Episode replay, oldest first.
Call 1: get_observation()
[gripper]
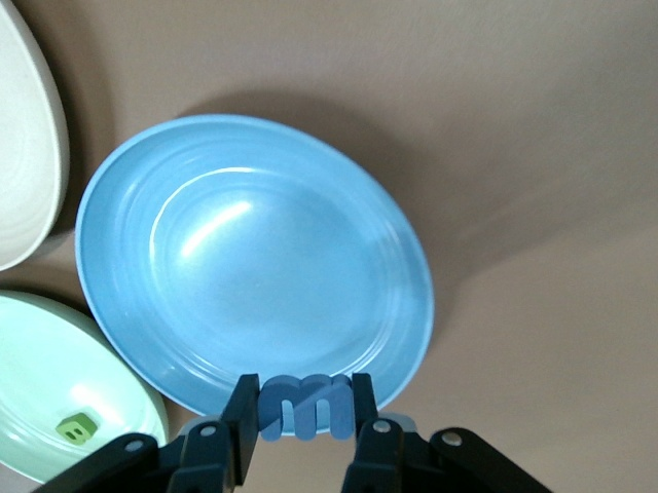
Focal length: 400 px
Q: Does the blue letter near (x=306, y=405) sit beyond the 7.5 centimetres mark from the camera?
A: yep
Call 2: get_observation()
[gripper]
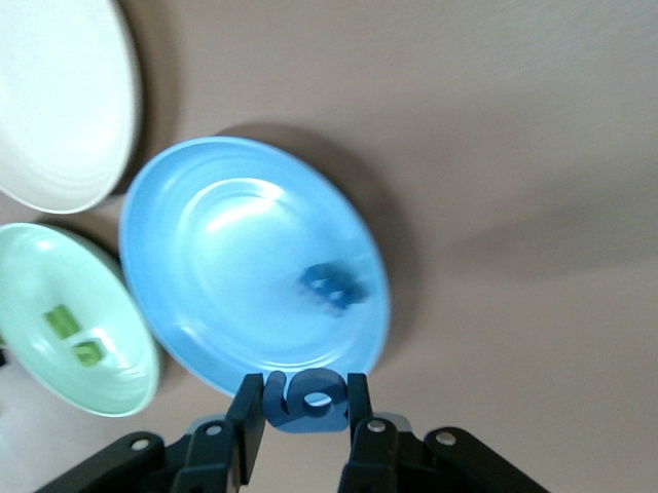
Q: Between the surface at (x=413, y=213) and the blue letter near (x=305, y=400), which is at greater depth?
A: surface at (x=413, y=213)
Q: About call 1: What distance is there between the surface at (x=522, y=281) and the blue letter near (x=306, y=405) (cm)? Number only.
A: 13.4
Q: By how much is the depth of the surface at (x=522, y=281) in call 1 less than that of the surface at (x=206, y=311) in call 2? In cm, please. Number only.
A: 10.1
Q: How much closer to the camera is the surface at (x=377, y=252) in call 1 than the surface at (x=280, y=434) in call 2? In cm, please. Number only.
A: 13.9
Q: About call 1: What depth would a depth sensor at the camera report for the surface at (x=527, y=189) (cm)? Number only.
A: 18.9
